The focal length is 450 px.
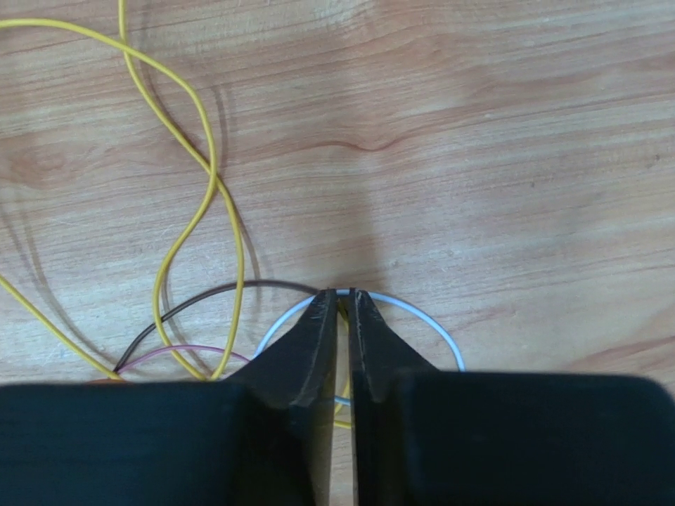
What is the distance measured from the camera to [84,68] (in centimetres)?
14.4

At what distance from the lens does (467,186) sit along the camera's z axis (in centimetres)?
14.7

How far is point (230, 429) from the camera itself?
33mm

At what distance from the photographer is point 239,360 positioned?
0.511 ft

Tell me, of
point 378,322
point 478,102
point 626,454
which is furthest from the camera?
point 478,102

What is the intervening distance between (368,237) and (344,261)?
0.011 metres

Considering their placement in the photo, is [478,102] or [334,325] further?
[478,102]

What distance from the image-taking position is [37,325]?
156mm

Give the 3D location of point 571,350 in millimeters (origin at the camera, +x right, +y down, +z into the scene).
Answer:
(80, 33, 153)

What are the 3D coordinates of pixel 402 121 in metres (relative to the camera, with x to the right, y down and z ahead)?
(0.021, -0.042, 0.145)

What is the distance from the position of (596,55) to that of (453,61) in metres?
0.045

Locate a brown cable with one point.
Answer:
(214, 292)

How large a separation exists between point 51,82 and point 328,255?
4.15 inches

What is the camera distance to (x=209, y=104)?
0.145m

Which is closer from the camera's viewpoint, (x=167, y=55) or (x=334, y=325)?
(x=334, y=325)

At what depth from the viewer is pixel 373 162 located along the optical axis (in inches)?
5.77

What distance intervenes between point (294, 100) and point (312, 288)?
2.41 inches

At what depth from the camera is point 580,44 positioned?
0.140 metres
